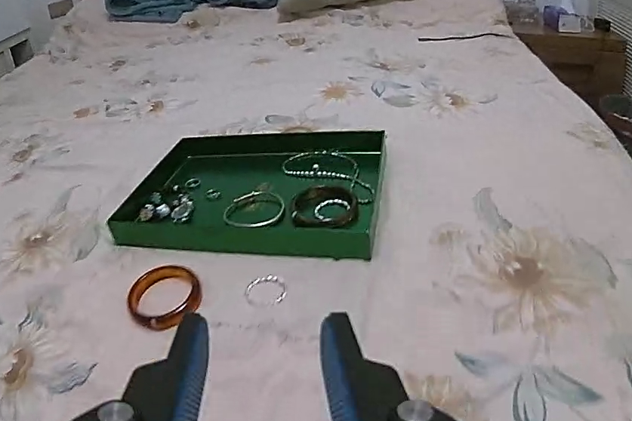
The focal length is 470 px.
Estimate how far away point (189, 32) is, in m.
1.53
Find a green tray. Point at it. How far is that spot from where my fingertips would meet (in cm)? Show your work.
Where the fingertips would meet: at (269, 329), depth: about 12.9 cm
Green tray: at (242, 240), depth: about 46.9 cm
Ahead = object depth - fingertip depth = 46.9 - 12.9 = 34.0 cm
Right of the fingertips: about -2.5 cm
Down from the fingertips: about 0.2 cm
Straight-line distance = sqrt(ahead^2 + right^2 + down^2) = sqrt(34.0^2 + (-2.5)^2 + 0.2^2) = 34.1 cm
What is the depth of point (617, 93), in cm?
133.4
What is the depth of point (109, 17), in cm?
165.7
